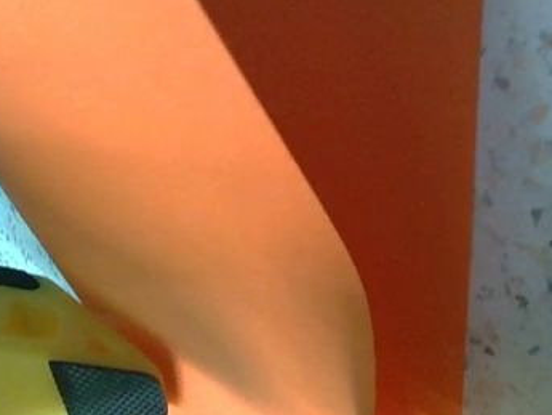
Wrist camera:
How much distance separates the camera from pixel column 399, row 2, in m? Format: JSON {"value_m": 0.074}
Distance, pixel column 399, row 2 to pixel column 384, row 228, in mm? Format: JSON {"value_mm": 30}
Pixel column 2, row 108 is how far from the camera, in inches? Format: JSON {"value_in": 5.7}
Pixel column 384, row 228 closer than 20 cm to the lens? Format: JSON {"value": true}
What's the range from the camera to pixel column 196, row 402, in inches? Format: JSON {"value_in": 5.6}
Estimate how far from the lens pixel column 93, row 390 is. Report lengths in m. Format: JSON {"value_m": 0.133}
